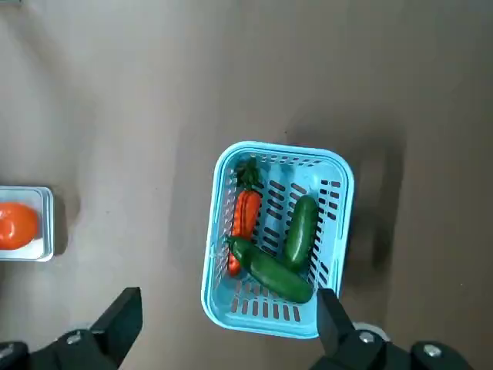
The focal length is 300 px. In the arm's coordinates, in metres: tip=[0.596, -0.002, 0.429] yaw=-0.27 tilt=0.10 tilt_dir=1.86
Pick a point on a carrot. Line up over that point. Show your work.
Carrot: pixel (245, 215)
Spot straight below the gripper: (255, 210)
Gap right in the image: about -0.018 m
Gap up in the image: about -0.010 m
Image right, in the arm's axes = (cos(yaw), sin(yaw)) = (cos(-0.27), sin(-0.27)) = (0.964, -0.267)
Image up, in the arm's axes = (-sin(yaw), cos(yaw)) = (0.267, 0.964)
Move = gap right * image right + gap up * image up = -0.018 * (0.964, -0.267) + (-0.010) * (0.267, 0.964) = (-0.020, -0.005) m
Goal = tip + move = (0.596, -0.002) + (-0.020, -0.005) = (0.576, -0.007) m
Length of the move = sqrt((-0.020)^2 + (-0.005)^2) = 0.021 m
Already lined up (within 0.02 m)? 0.021 >= 0.02, so no
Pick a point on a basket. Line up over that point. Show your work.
Basket: pixel (281, 150)
Spot straight below the gripper: (255, 210)
Gap right in the image: about 0.041 m
Gap up in the image: about 0.096 m
Image right, in the arm's axes = (cos(yaw), sin(yaw)) = (cos(-0.27), sin(-0.27)) = (0.964, -0.267)
Image up, in the arm's axes = (-sin(yaw), cos(yaw)) = (0.267, 0.964)
Move = gap right * image right + gap up * image up = 0.041 * (0.964, -0.267) + 0.096 * (0.267, 0.964) = (0.065, 0.082) m
Goal = tip + move = (0.596, -0.002) + (0.065, 0.082) = (0.661, 0.080) m
Length of the move = sqrt(0.065^2 + 0.082^2) = 0.105 m
Already lined up (within 0.02 m)? 0.105 >= 0.02, so no
